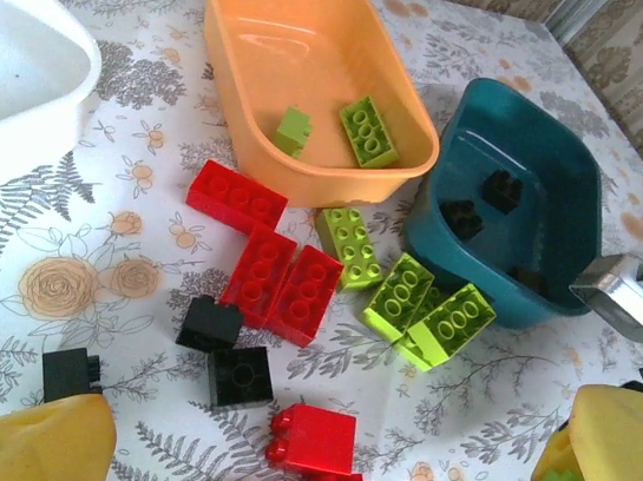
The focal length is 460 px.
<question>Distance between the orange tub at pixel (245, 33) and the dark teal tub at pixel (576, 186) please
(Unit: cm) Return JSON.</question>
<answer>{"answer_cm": 36.5}</answer>
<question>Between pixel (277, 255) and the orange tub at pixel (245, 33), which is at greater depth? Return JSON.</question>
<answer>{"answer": "orange tub at pixel (245, 33)"}</answer>
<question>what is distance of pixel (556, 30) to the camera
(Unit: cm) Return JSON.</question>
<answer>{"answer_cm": 79.2}</answer>
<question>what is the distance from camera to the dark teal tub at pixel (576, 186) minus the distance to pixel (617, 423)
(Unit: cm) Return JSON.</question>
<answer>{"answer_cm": 38.7}</answer>
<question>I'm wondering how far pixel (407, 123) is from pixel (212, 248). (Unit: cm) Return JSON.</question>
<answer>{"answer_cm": 20.1}</answer>
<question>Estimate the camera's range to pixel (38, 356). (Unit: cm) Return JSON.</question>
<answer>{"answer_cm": 24.6}</answer>
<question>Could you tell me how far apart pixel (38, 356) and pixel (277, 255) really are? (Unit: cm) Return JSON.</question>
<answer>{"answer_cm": 14.7}</answer>
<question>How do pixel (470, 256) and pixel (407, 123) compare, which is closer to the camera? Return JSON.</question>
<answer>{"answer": "pixel (470, 256)"}</answer>
